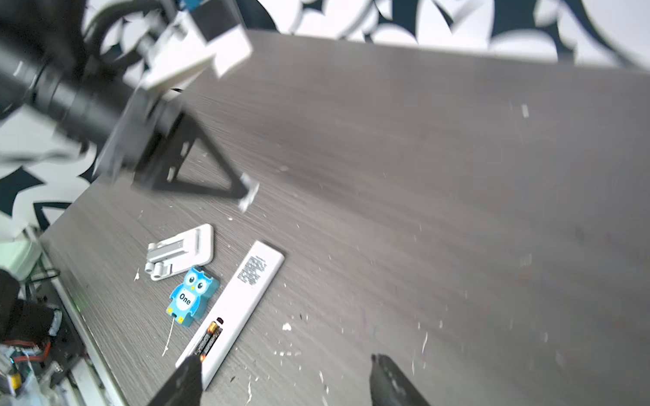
I want to know how far the owl near (190, 296) is from the camera.
Options: 38.6 cm | 21.4 cm | 11.9 cm
38.6 cm
How far away does the spot at (367, 118) sit from the point where this was shot?
Options: 94.1 cm | 50.6 cm
50.6 cm
Depth of the spot at (442, 394) from the viewer?
Options: 29.2 cm | 103.9 cm | 55.1 cm
29.2 cm
Pick the farther one: the spot at (294, 328) or the spot at (344, 40).
Options: the spot at (344, 40) | the spot at (294, 328)
the spot at (344, 40)
depth from camera for the spot at (386, 391)
Options: 8.0 cm | 1.6 cm | 4.7 cm | 2.8 cm
8.0 cm
Is it more than 20 cm from the camera to the spot at (294, 324)?
Options: Yes | No
Yes
For this image, determine the depth of the spot at (471, 256).
Options: 35.3 cm | 62.8 cm
35.3 cm
